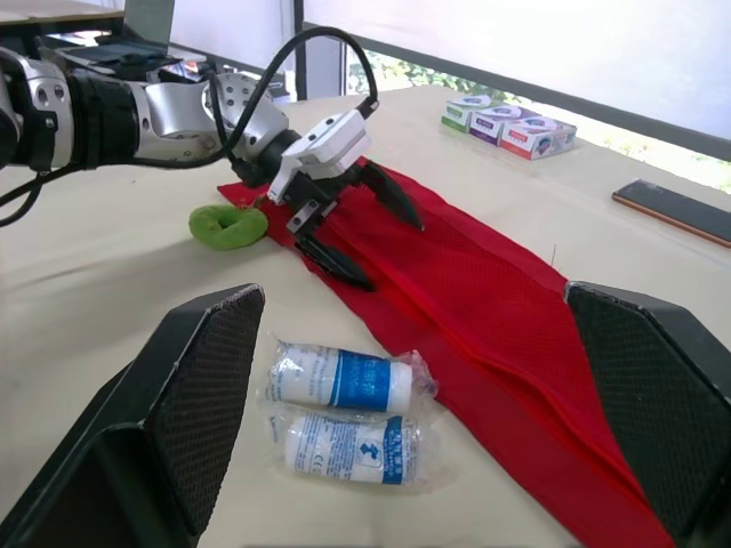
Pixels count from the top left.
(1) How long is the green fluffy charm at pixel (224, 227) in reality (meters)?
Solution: I'd guess 0.067 m.
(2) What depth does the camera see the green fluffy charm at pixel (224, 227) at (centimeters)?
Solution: Roughly 40.7 cm.
